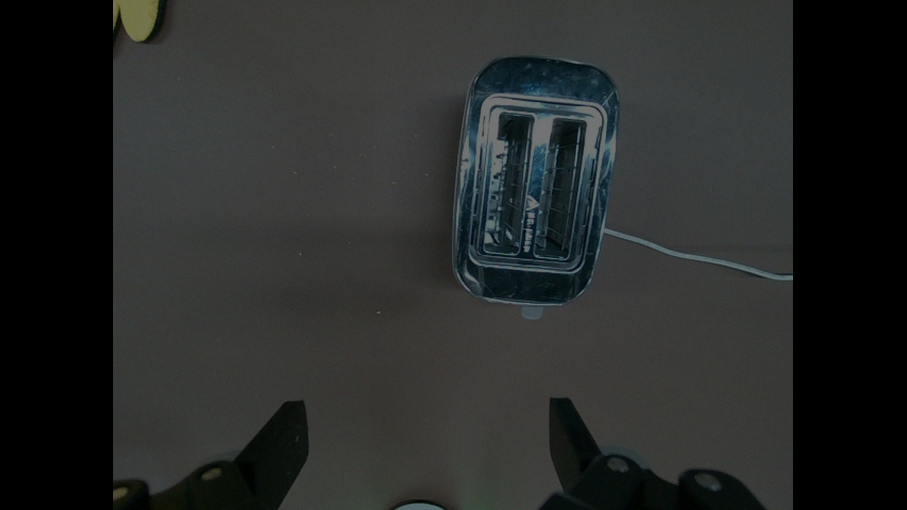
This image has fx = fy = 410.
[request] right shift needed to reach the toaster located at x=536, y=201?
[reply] yes
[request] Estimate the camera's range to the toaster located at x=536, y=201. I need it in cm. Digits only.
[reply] 41.7
